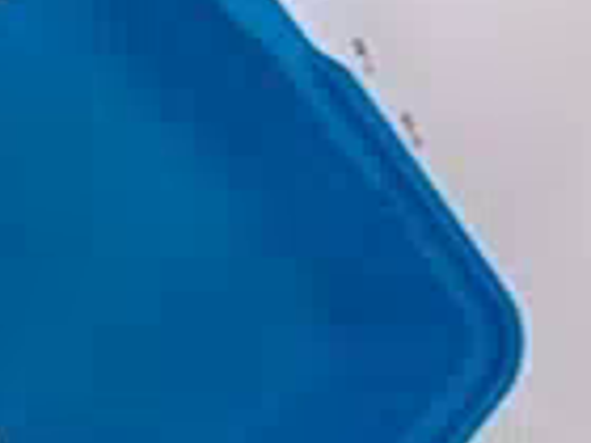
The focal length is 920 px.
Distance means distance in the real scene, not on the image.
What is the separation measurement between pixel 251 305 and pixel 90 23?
0.380 feet

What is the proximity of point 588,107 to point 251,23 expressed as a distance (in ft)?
0.654

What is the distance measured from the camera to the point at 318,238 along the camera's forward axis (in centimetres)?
32.8

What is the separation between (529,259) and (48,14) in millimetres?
221

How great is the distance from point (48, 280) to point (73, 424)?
5.0 centimetres

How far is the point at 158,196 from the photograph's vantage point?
12.86 inches

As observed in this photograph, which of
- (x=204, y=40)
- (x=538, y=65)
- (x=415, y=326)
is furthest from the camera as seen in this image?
(x=538, y=65)

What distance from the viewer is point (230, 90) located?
0.300m

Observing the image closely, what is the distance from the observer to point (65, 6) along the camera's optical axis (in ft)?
1.028

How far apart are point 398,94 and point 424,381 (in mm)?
123

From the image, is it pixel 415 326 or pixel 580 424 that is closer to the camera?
pixel 415 326

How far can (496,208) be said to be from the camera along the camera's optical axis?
1.273 ft

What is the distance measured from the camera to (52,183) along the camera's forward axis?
1.025 feet

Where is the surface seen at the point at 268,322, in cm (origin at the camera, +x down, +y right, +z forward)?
(3.8, -1.0, 34.2)

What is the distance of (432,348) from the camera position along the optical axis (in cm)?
31.7

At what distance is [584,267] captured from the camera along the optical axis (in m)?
0.407

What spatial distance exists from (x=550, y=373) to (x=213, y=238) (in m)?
0.167

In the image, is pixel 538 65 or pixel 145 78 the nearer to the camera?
pixel 145 78

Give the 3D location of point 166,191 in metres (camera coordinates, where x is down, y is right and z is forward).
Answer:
(-0.011, -0.046, 0.328)

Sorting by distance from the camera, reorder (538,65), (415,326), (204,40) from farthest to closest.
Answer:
(538,65) → (415,326) → (204,40)

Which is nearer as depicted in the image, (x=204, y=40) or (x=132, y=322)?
(x=204, y=40)

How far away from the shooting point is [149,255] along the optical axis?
32.5 centimetres

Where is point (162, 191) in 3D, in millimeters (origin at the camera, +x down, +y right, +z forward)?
(-11, -47, 328)
